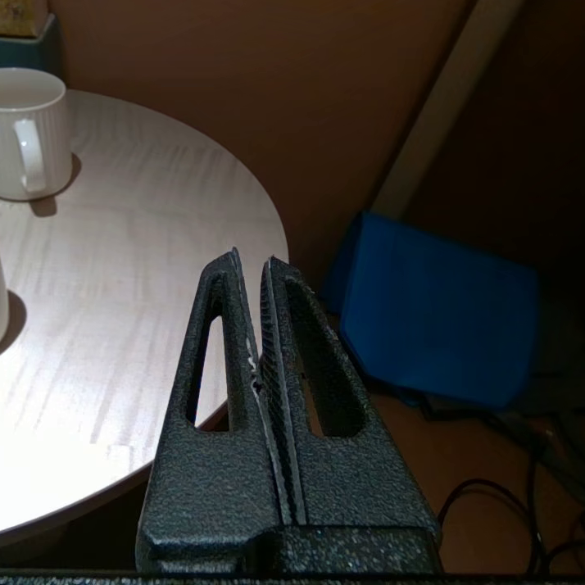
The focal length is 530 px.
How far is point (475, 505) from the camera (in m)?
0.65
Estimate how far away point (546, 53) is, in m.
0.64
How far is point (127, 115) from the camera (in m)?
0.68
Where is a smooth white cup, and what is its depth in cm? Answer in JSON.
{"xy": [7, 168], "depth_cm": 49.2}
